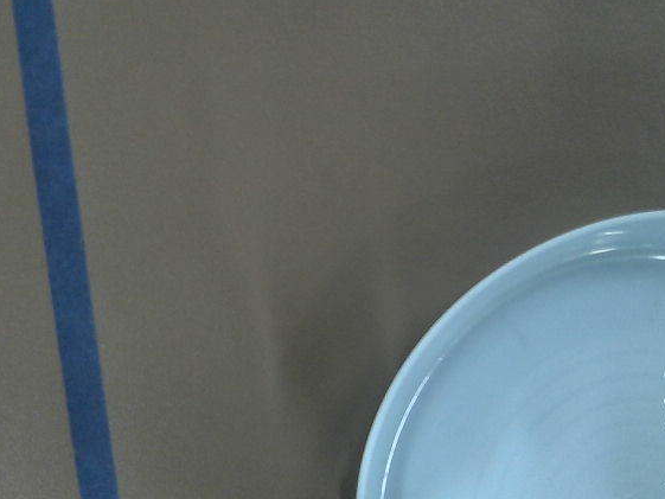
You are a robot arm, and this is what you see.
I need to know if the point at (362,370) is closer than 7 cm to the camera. No
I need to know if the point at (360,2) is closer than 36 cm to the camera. Yes
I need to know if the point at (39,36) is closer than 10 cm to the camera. No
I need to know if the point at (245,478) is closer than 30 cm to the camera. Yes
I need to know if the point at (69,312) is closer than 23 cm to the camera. Yes
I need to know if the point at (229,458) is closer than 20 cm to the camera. Yes
